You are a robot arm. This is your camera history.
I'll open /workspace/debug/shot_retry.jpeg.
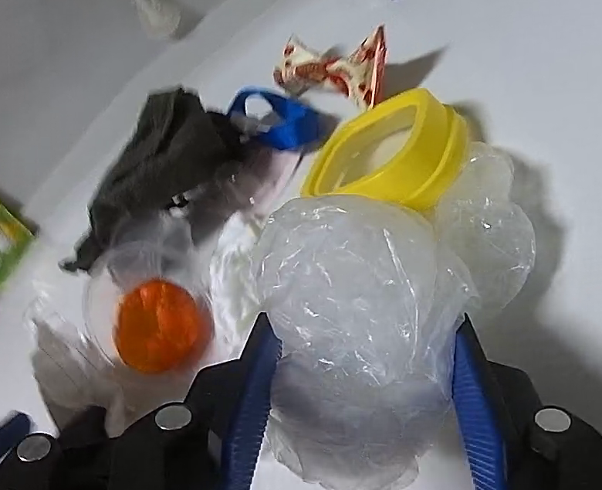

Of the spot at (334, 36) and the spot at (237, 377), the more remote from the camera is the spot at (334, 36).
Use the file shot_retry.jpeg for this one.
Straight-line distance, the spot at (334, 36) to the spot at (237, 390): 0.309m.
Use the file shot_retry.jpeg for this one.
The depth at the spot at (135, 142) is 0.246m.
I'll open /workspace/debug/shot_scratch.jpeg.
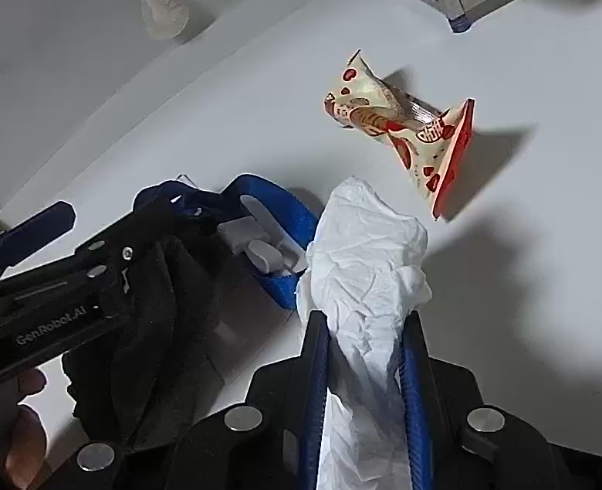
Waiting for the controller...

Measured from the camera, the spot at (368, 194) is 0.125m away.
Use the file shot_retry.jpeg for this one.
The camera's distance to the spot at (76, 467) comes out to 0.075m.
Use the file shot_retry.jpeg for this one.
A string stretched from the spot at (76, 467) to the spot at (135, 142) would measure 0.203m.
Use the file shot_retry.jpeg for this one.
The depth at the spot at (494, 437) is 0.073m.
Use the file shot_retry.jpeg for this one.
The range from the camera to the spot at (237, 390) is 0.090m.
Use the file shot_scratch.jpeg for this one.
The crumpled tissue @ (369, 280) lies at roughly 0.111m from the camera.
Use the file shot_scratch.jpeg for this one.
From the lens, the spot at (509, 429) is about 0.071m away.
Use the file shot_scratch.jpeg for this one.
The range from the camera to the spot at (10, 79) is 0.435m.
